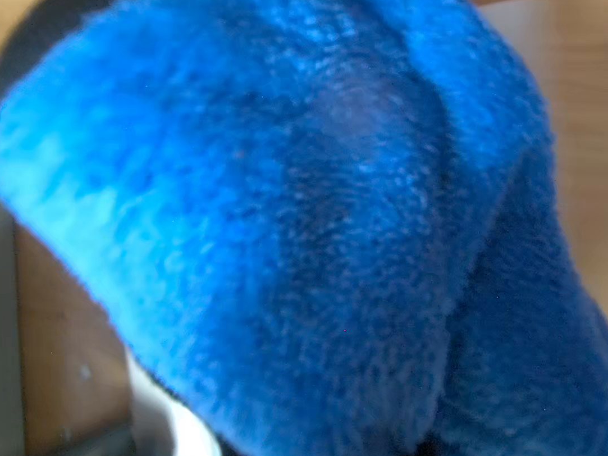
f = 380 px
checking depth order, the spot at pixel (607, 170) or the spot at pixel (6, 375) nearer the camera? Answer: the spot at pixel (607, 170)
At what distance from the camera does the spot at pixel (10, 124) appear? Answer: about 2.3 inches
Which is the more distant of the spot at pixel (164, 19) and the spot at pixel (602, 259)? Answer: the spot at pixel (602, 259)
Q: distance between the spot at pixel (607, 170) and the spot at pixel (10, 124)? Answer: about 5.7 inches
distance camera the spot at pixel (59, 307) Answer: about 7.1 inches
How far does the camera sit from the spot at pixel (60, 387)? Answer: about 7.2 inches
Distance, the spot at pixel (59, 307) to the spot at pixel (164, 19)? Answer: about 6.2 inches
